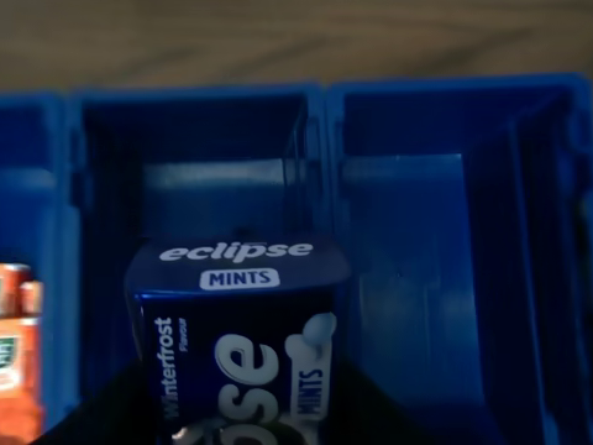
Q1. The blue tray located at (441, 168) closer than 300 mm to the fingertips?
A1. yes

